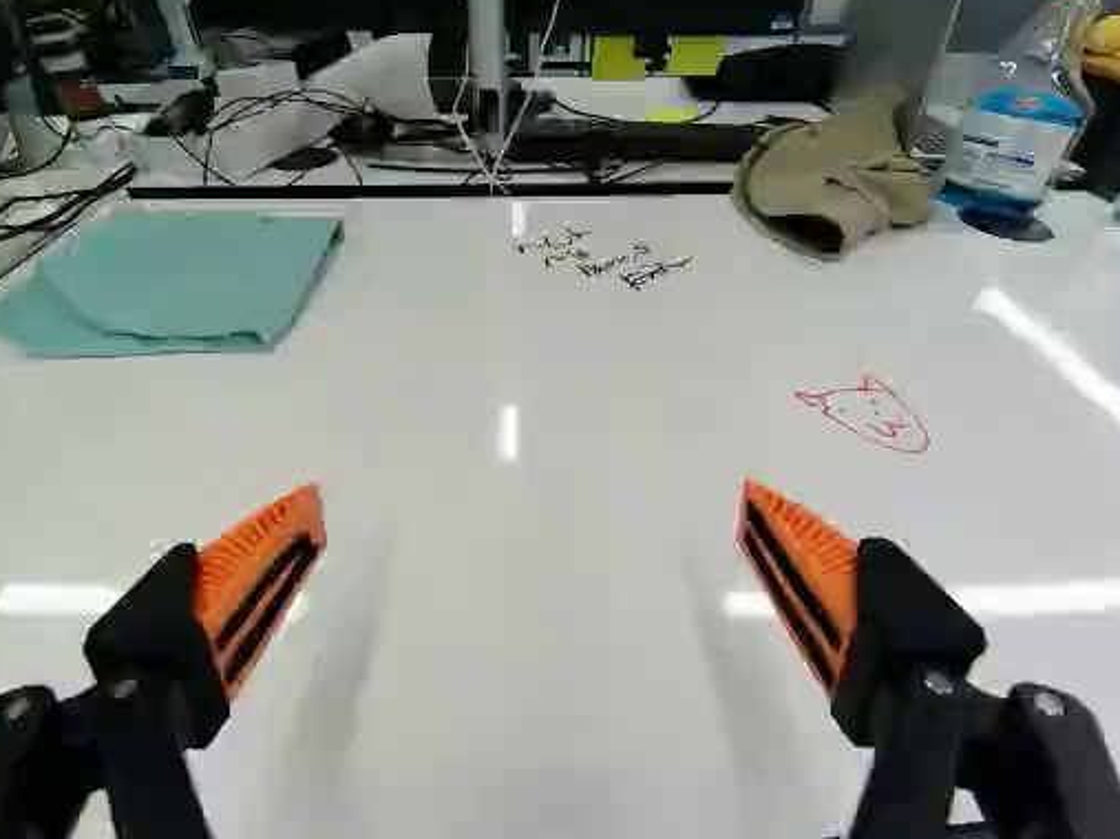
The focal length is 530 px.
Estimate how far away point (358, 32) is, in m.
0.674
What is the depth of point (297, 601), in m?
0.246
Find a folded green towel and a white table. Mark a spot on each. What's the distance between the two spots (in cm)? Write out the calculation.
Folded green towel: at (173, 281), depth ≈ 44.1 cm
White table: at (526, 716), depth ≈ 21.0 cm
Difference across the image ≈ 36.8 cm
Depth difference = 44.1 - 21.0 = 23.1 cm
Distance = √(difference across the image² + depth difference²) = √(36.8² + 23.1²) = 43.4 cm
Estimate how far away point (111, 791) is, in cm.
8.7
